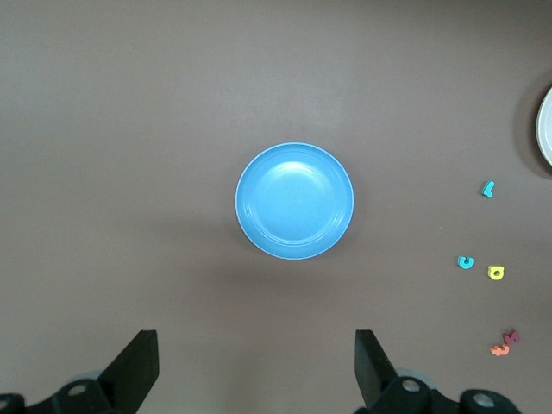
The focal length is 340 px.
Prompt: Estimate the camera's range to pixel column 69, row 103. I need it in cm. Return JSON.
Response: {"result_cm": 55.6}

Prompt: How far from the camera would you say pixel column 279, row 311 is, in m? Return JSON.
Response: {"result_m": 0.614}

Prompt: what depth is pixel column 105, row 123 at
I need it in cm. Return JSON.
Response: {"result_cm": 56.2}

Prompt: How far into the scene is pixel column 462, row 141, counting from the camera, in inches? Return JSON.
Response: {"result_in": 22.4}

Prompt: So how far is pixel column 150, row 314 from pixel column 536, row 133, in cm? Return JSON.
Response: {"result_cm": 74.5}

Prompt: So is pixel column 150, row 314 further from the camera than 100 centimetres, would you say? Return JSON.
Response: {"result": false}

